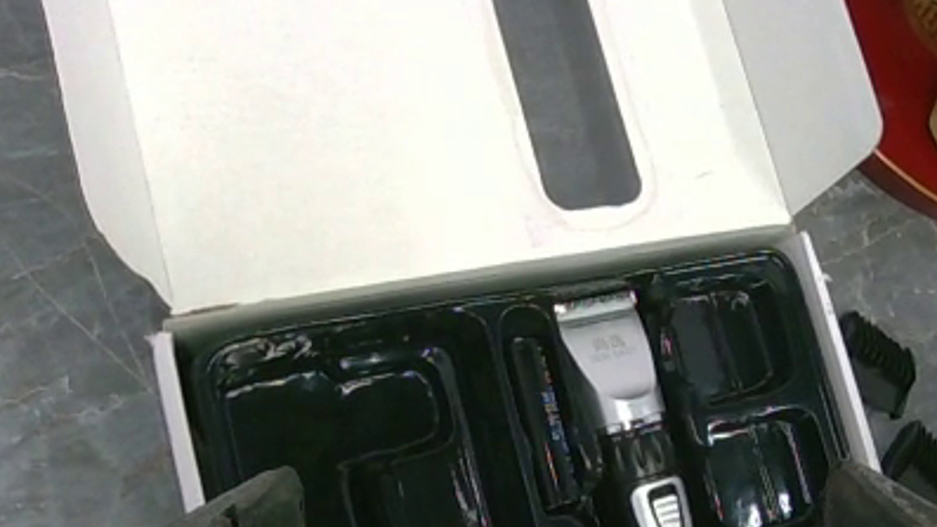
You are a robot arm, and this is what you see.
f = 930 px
If the robot picked up the electric hair clipper at (x=645, y=509), it would carry it to the white cardboard box at (x=289, y=93) by moving it to the left in the frame.
the on-screen vertical direction for getting the electric hair clipper at (x=645, y=509) to the white cardboard box at (x=289, y=93) is up
